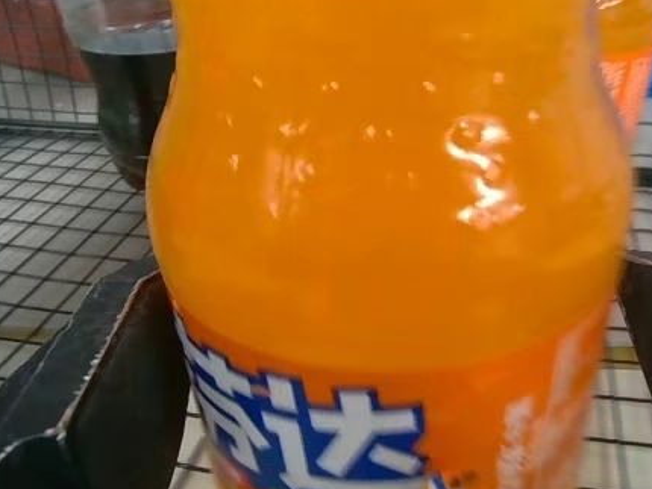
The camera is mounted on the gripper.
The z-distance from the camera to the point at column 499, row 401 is 6.2 centimetres.
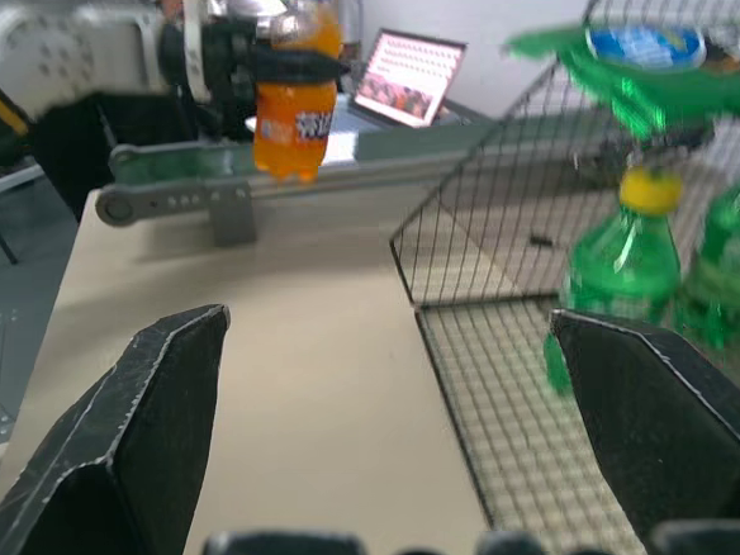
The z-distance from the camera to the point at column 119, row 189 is 40.5 centimetres.
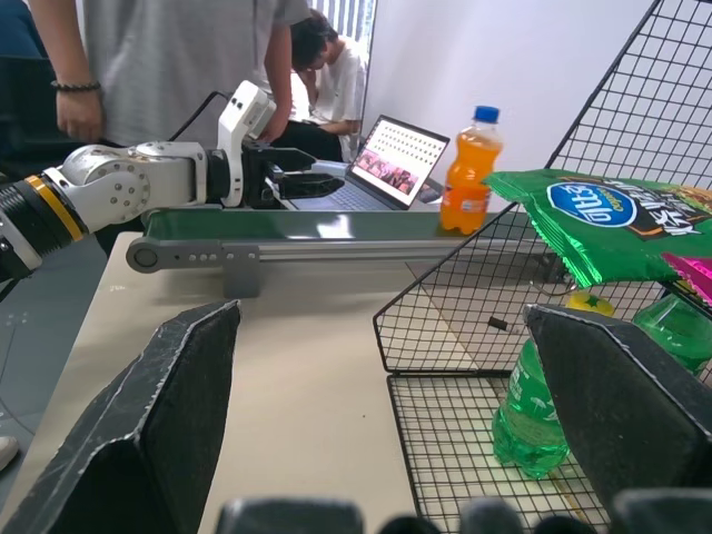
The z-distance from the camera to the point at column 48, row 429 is 31.2 centimetres.
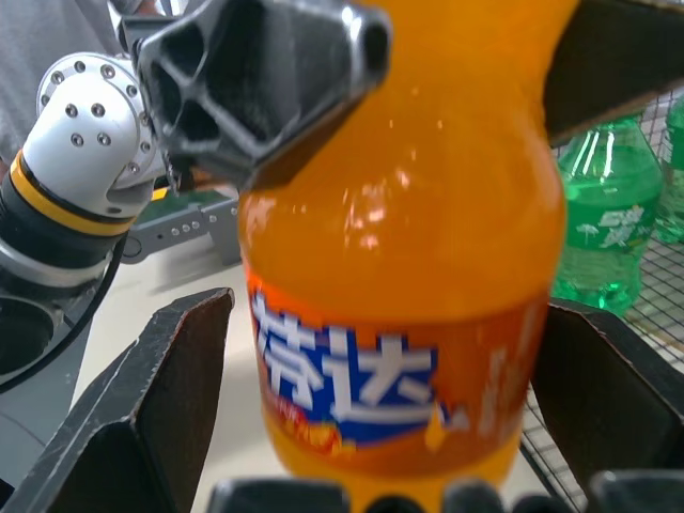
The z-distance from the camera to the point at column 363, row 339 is 6.2 centimetres.
